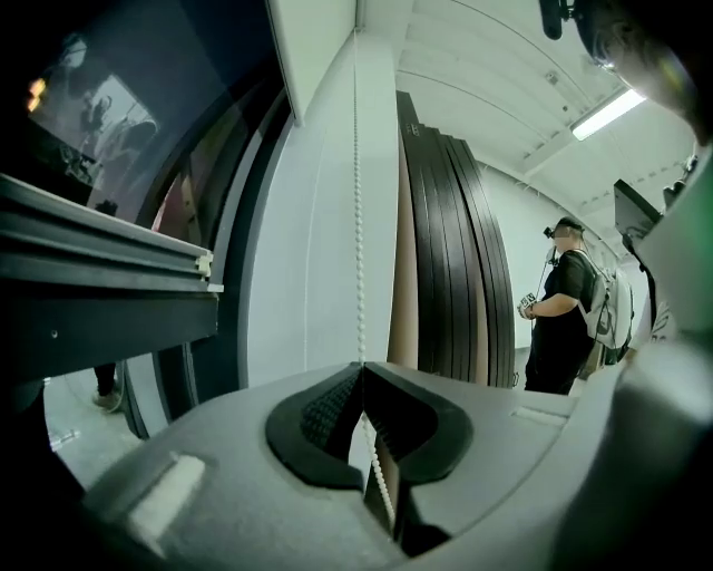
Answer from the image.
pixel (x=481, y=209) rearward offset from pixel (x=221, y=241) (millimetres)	280
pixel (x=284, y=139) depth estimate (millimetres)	277
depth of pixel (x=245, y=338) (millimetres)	247
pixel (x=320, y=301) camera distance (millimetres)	268
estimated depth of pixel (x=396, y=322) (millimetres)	338
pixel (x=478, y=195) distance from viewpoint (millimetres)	490
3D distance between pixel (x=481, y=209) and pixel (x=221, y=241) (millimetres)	720
